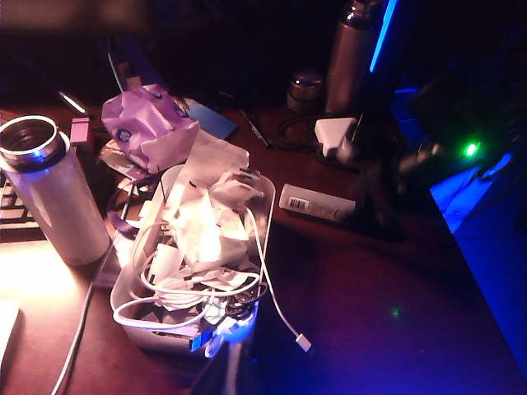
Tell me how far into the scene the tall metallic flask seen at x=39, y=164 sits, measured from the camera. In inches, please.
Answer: 14.3 inches
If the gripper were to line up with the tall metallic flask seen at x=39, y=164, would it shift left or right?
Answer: left
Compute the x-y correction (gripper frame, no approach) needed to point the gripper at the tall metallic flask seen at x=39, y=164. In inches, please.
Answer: left: 8.5 inches, down: 2.6 inches
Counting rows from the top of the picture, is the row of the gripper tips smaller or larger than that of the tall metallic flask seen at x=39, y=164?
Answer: larger
